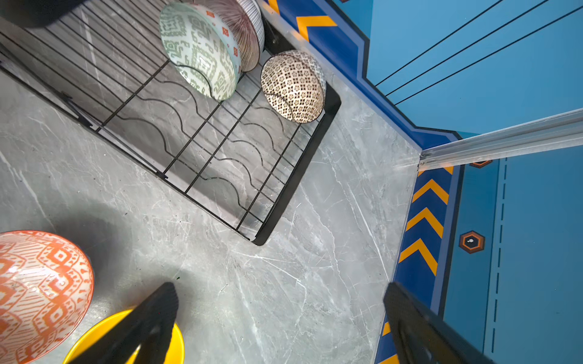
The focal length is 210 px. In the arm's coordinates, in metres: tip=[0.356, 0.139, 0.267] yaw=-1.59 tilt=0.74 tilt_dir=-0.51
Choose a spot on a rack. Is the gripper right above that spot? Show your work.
Rack: pixel (297, 176)
Where the gripper would land: (218, 237)
Gap right in the picture ~ 0.112 m
Gap up in the picture ~ 0.089 m
Picture right, in the arm's axes = (cos(yaw), sin(yaw)) = (cos(-1.59), sin(-1.59)) = (-0.019, -1.000)
Picture up, in the arm's axes = (-sin(yaw), cos(yaw)) = (1.000, -0.019)
Move = gap right * picture right + gap up * picture up = 0.112 * (-0.019, -1.000) + 0.089 * (1.000, -0.019) = (0.087, -0.114) m
Goal = tip + move = (0.356, 0.139) + (0.087, -0.114) = (0.443, 0.025) m
Length of the move = sqrt(0.087**2 + (-0.114)**2) = 0.143 m
Lined up (within 0.02 m)? 0.143 >= 0.02, so no
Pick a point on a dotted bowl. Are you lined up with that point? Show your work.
Dotted bowl: pixel (293, 88)
Where the gripper would land: (218, 237)
Gap right in the picture ~ 0.092 m
Gap up in the picture ~ 0.214 m
Picture right, in the arm's axes = (cos(yaw), sin(yaw)) = (cos(-1.59), sin(-1.59)) = (-0.019, -1.000)
Picture up, in the arm's axes = (-sin(yaw), cos(yaw)) = (1.000, -0.019)
Move = gap right * picture right + gap up * picture up = 0.092 * (-0.019, -1.000) + 0.214 * (1.000, -0.019) = (0.212, -0.096) m
Goal = tip + move = (0.356, 0.139) + (0.212, -0.096) = (0.568, 0.043) m
Length of the move = sqrt(0.212**2 + (-0.096)**2) = 0.233 m
Lined up (within 0.02 m)? 0.233 >= 0.02, so no
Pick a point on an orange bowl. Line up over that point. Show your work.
Orange bowl: pixel (41, 292)
Where the gripper would land: (218, 237)
Gap right in the picture ~ -0.190 m
Gap up in the picture ~ -0.050 m
Picture right, in the arm's axes = (cos(yaw), sin(yaw)) = (cos(-1.59), sin(-1.59)) = (-0.019, -1.000)
Picture up, in the arm's axes = (-sin(yaw), cos(yaw)) = (1.000, -0.019)
Move = gap right * picture right + gap up * picture up = -0.190 * (-0.019, -1.000) + (-0.050) * (1.000, -0.019) = (-0.046, 0.191) m
Goal = tip + move = (0.356, 0.139) + (-0.046, 0.191) = (0.310, 0.330) m
Length of the move = sqrt((-0.046)**2 + 0.191**2) = 0.196 m
Already lined up (within 0.02 m)? 0.196 >= 0.02, so no
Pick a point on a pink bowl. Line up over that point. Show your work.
Pink bowl: pixel (249, 28)
Where the gripper would land: (218, 237)
Gap right in the picture ~ 0.015 m
Gap up in the picture ~ 0.265 m
Picture right, in the arm's axes = (cos(yaw), sin(yaw)) = (cos(-1.59), sin(-1.59)) = (-0.019, -1.000)
Picture up, in the arm's axes = (-sin(yaw), cos(yaw)) = (1.000, -0.019)
Move = gap right * picture right + gap up * picture up = 0.015 * (-0.019, -1.000) + 0.265 * (1.000, -0.019) = (0.265, -0.020) m
Goal = tip + move = (0.356, 0.139) + (0.265, -0.020) = (0.621, 0.119) m
Length of the move = sqrt(0.265**2 + (-0.020)**2) = 0.266 m
Already lined up (within 0.02 m)? 0.266 >= 0.02, so no
